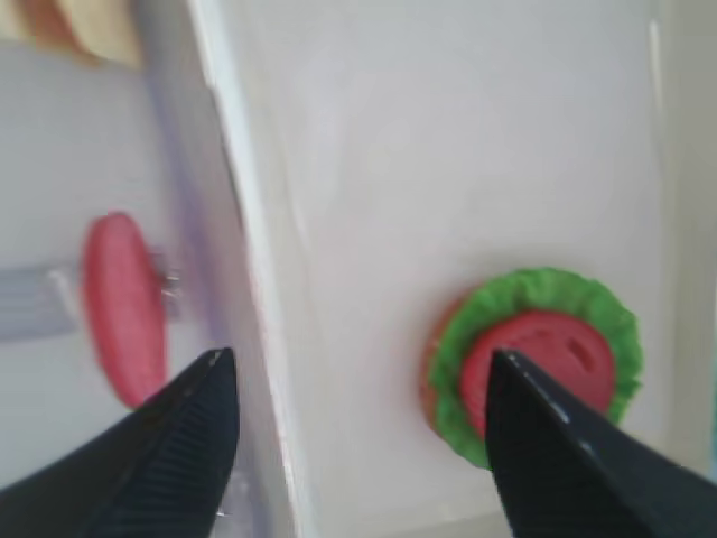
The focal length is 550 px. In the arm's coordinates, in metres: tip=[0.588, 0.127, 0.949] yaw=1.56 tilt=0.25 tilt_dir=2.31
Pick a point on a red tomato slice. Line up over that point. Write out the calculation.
Red tomato slice: pixel (556, 341)
Spot straight below the gripper: (298, 236)
Gap right in the image ≈ 0.130 m
Gap up in the image ≈ -0.056 m
Image right, in the arm's axes = (cos(yaw), sin(yaw)) = (cos(1.56), sin(1.56)) = (0.011, 1.000)
Image up, in the arm's axes = (-sin(yaw), cos(yaw)) = (-1.000, 0.011)
Move = gap right × image right + gap up × image up = 0.130 × (0.011, 1.000) + (-0.056) × (-1.000, 0.011) = (0.057, 0.129) m
Goal = tip + move = (0.588, 0.127) + (0.057, 0.129) = (0.645, 0.256) m
Length of the move = √(0.057² + 0.129²) = 0.141 m
Lined up to begin with (within 0.02 m)? 0.141 ≥ 0.02, so no
